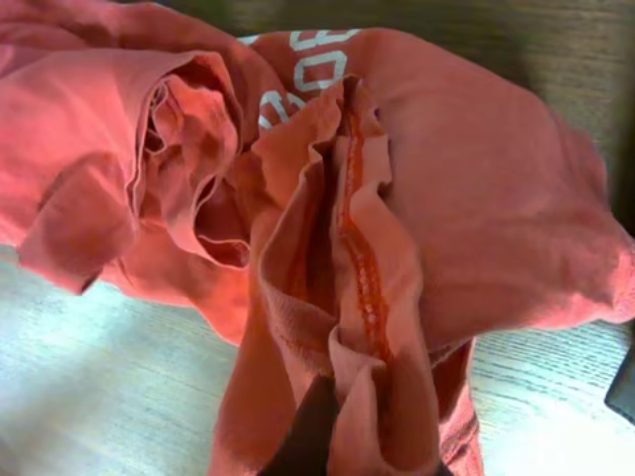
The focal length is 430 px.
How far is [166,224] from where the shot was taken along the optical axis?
10.15 inches

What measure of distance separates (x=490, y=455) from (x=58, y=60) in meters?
0.33

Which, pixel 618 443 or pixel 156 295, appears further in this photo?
pixel 156 295

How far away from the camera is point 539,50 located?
0.637 ft

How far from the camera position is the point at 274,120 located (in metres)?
0.23

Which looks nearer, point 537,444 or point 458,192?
point 458,192

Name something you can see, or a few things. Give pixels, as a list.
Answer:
- T-shirt (357, 265)

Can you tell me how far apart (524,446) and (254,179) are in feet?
0.71

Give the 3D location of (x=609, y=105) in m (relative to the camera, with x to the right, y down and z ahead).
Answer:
(0.136, -0.062, 0.187)

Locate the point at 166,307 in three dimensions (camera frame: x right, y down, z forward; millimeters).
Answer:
(-109, 51, 323)

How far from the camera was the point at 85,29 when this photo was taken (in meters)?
0.28

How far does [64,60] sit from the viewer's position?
233mm

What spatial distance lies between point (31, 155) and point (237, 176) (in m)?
0.14

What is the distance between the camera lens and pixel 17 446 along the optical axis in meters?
0.44

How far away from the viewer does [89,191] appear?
0.28 m

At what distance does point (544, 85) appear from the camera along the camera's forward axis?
0.20 m

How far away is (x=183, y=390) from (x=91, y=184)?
16.5 centimetres

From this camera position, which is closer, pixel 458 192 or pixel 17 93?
pixel 458 192
